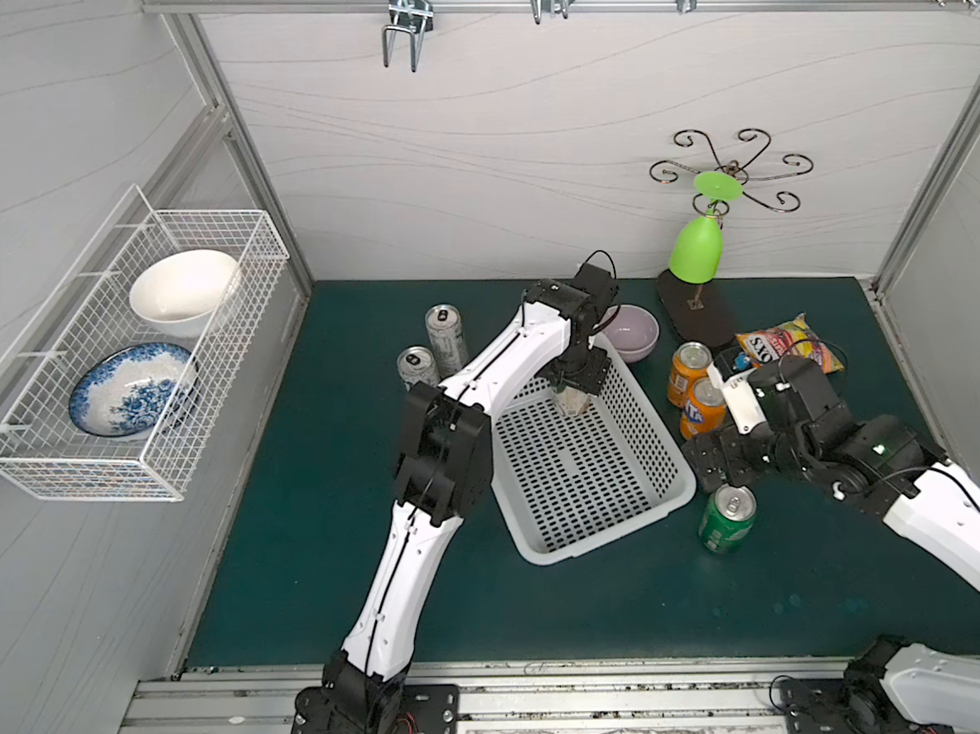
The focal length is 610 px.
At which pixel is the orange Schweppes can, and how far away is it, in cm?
(702, 414), 93.8 cm
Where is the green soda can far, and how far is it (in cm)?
(728, 516), 81.2 cm
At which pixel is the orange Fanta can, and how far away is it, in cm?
(691, 360), 99.0 cm
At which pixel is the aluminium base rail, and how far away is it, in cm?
(644, 710), 76.8 cm
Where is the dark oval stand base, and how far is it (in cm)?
(695, 313), 118.6 cm
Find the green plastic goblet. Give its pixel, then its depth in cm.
(693, 258), 100.6 cm
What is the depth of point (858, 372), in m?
1.11
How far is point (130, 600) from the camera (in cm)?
76.0
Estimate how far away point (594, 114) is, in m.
0.99
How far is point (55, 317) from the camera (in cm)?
64.5
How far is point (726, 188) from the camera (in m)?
0.94
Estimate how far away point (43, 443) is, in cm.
60.9
